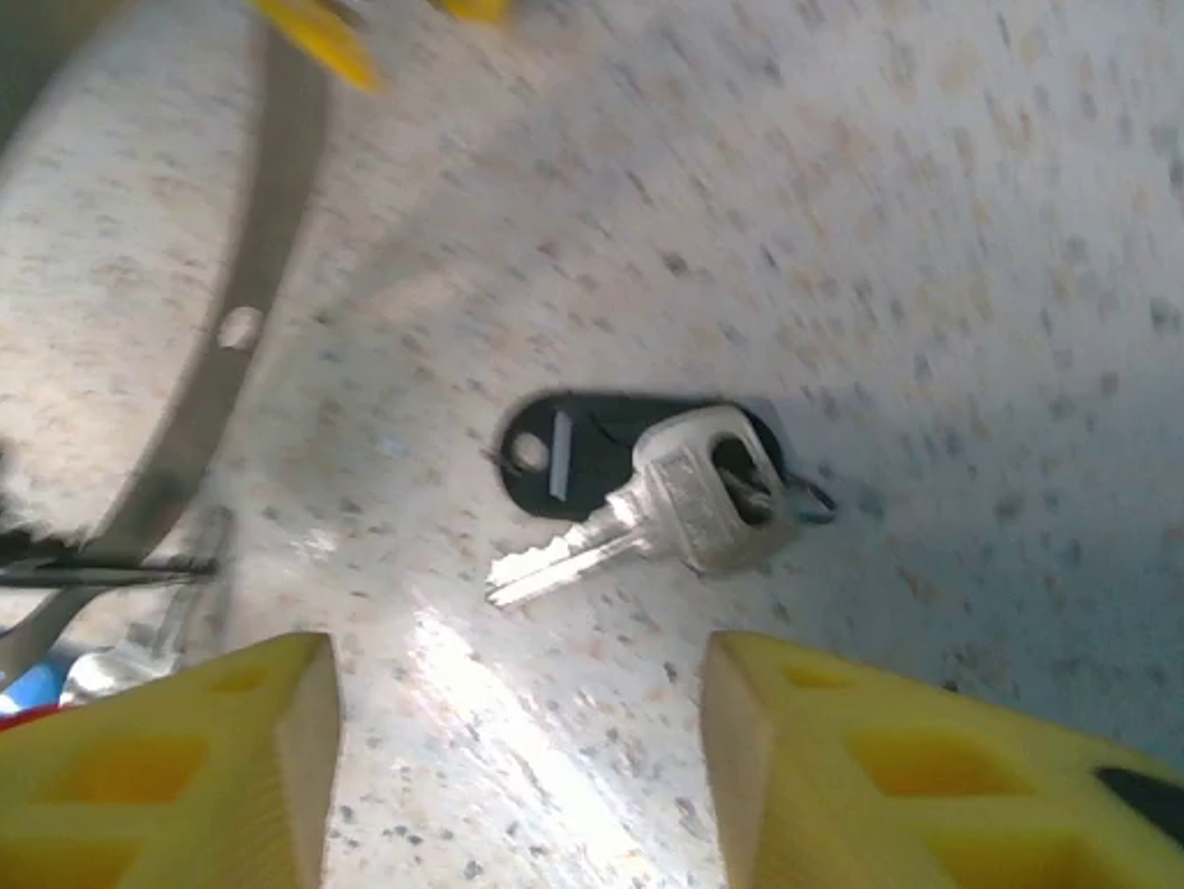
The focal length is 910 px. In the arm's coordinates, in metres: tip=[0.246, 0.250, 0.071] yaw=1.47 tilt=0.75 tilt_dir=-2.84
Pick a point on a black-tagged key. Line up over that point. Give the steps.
Black-tagged key: at (654, 486)
Where the gripper would land: (644, 629)
Offset right in the image: about 0.003 m
Offset up in the image: about 0.022 m
Image right, in the arm's axes = (cos(yaw), sin(yaw)) = (cos(1.47), sin(1.47)) = (0.101, 0.995)
Image up, in the arm's axes = (-sin(yaw), cos(yaw)) = (-0.995, 0.101)
Move = offset right * image right + offset up * image up = 0.003 * (0.101, 0.995) + 0.022 * (-0.995, 0.101) = (-0.022, 0.005) m
Goal = tip + move = (0.246, 0.250) + (-0.022, 0.005) = (0.224, 0.255) m
Distance to move = sqrt((-0.022)^2 + 0.005^2) = 0.023 m
Lined up already (within 0.02 m)? 0.023 >= 0.02, so no
